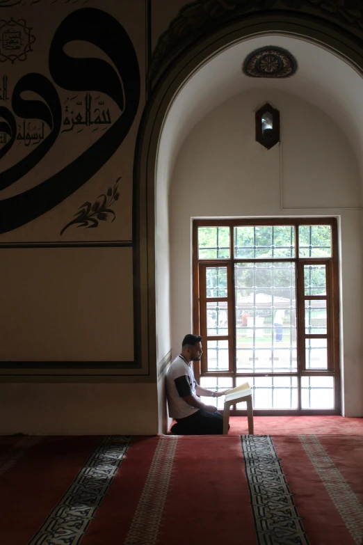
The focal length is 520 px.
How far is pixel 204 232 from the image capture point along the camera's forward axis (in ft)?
19.3

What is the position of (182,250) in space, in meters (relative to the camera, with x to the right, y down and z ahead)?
(0.01, -0.24, 5.72)

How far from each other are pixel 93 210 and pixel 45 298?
0.83 meters

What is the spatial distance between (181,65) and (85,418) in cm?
300

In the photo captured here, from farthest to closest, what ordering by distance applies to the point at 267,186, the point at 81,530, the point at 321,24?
the point at 267,186 → the point at 321,24 → the point at 81,530

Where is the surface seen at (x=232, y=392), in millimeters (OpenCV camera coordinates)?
(467, 1099, 4758)

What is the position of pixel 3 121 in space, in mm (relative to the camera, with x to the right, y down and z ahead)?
(-1494, -1264, 4359)

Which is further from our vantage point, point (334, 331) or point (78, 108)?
point (334, 331)

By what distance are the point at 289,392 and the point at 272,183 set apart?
91.4 inches

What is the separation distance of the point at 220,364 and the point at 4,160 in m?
3.13

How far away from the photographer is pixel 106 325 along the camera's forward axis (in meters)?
4.31

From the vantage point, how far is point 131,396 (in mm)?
4266

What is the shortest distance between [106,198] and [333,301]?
2877 mm

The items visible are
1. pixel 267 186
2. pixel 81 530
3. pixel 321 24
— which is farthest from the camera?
pixel 267 186

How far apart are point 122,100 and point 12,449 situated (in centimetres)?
289

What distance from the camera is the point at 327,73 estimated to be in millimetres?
4840

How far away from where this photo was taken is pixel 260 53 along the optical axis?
4812 millimetres

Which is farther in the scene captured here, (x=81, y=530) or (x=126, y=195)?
(x=126, y=195)

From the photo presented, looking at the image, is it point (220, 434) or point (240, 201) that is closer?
point (220, 434)

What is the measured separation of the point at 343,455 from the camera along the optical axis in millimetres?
3648

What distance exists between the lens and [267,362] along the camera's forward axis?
5812 millimetres

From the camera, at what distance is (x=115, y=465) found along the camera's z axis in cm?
354

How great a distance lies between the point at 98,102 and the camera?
4320mm
